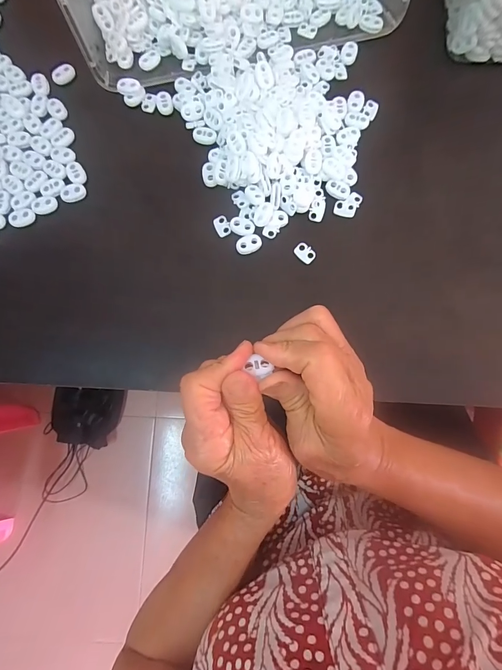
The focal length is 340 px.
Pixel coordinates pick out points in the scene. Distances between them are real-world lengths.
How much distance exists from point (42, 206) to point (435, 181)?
36.0cm

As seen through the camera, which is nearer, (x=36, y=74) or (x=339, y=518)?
(x=339, y=518)

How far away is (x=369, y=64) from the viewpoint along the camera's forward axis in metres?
0.331

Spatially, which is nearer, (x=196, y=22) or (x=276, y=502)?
(x=276, y=502)

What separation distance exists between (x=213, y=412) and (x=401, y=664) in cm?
16.0

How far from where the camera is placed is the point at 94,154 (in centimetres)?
32.0

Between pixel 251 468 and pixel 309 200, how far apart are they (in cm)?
22.9

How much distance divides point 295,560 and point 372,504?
9.7cm

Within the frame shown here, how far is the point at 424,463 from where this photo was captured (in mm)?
239

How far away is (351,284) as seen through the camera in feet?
0.955

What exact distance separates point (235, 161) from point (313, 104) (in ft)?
0.308

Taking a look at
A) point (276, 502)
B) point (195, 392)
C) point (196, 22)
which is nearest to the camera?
point (195, 392)

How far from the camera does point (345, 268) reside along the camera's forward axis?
294 mm

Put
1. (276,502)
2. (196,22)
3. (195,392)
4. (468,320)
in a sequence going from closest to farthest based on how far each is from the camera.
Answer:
(195,392) < (276,502) < (468,320) < (196,22)

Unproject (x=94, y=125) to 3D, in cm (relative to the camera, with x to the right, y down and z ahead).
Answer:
(-15.1, -20.2, 32.4)

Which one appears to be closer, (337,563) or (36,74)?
(337,563)

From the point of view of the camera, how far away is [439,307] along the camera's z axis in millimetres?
284

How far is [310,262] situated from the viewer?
0.296 metres

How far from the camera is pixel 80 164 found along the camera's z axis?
314mm

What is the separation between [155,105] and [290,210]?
6.74 inches

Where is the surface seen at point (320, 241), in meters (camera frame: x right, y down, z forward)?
(0.061, -0.083, 0.298)

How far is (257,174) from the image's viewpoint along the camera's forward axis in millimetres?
294

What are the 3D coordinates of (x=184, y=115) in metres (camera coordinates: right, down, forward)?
(-0.062, -0.205, 0.315)
